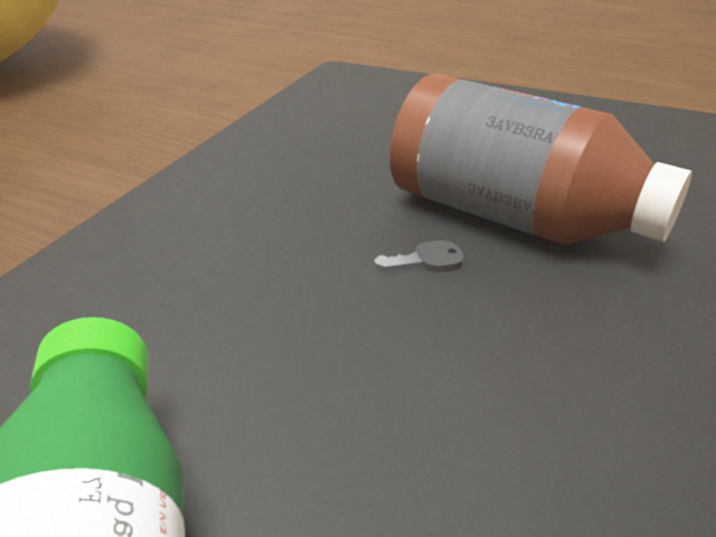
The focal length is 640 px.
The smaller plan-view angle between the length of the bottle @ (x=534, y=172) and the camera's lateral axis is 36 degrees.
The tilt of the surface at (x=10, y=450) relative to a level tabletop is 18 degrees.
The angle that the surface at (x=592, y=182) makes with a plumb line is 20 degrees.
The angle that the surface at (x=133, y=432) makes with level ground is 43 degrees.
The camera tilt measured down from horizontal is 34 degrees.
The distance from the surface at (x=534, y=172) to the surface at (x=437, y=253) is 5.2cm.
